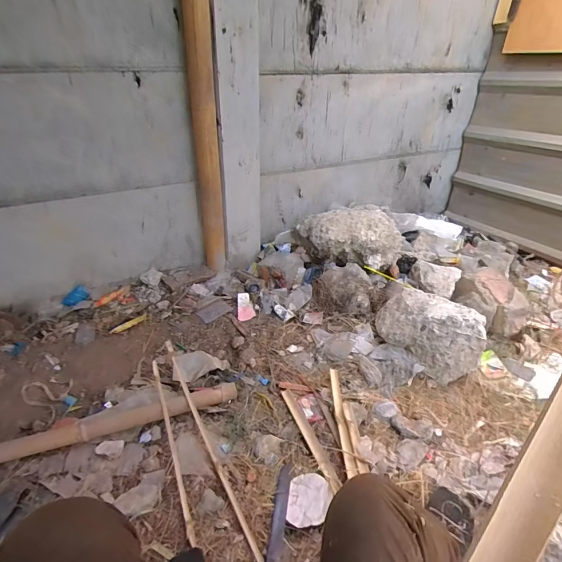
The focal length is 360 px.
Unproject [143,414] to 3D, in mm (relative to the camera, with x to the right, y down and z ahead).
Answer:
(-381, 371, 993)

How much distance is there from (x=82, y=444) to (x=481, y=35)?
90.39 inches

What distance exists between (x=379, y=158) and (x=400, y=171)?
0.203 m

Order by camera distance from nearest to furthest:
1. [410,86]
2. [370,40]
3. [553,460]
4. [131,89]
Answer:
[553,460]
[131,89]
[370,40]
[410,86]

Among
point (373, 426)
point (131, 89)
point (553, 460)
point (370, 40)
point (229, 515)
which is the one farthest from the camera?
point (370, 40)

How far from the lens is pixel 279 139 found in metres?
1.526

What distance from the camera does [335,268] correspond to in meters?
1.502

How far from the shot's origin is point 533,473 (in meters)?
0.220

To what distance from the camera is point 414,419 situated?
105.5 centimetres

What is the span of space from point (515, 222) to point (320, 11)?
4.860ft

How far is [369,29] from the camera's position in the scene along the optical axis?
1464 millimetres

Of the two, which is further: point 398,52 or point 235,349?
point 398,52

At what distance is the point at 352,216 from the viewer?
5.148 ft

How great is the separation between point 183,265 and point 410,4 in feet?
4.782

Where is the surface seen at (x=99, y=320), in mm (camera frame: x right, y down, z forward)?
(-707, 153, 1396)

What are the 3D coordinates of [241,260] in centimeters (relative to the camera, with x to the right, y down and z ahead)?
(-18.9, -9.9, 170.0)

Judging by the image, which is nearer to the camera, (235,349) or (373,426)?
(373,426)

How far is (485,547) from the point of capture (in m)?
0.218

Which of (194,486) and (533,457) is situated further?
(194,486)

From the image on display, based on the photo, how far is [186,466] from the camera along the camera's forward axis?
0.892 m

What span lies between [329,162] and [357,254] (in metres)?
0.503

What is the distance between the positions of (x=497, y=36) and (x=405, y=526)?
6.945ft

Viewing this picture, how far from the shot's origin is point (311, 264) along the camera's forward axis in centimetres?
163.3
